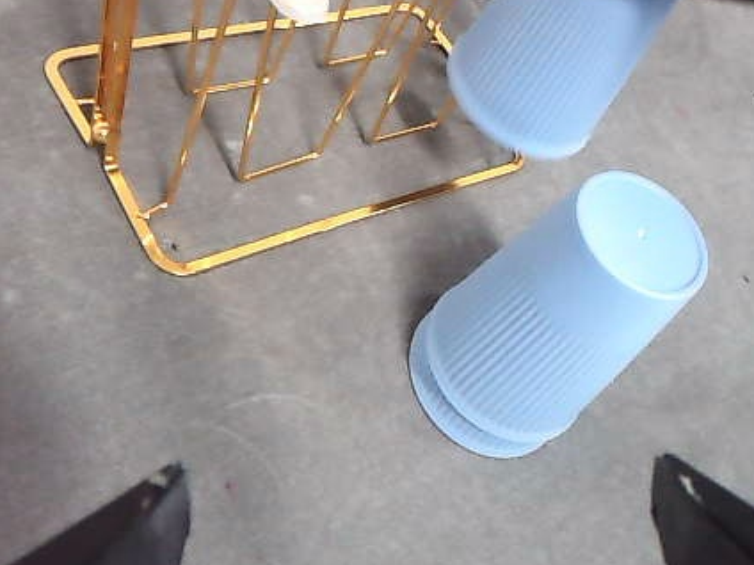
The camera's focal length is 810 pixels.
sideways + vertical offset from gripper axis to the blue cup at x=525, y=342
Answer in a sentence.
Shift 1.5 inches to the right and 2.3 inches down.
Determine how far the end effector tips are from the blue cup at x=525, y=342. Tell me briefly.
7.6 inches away.
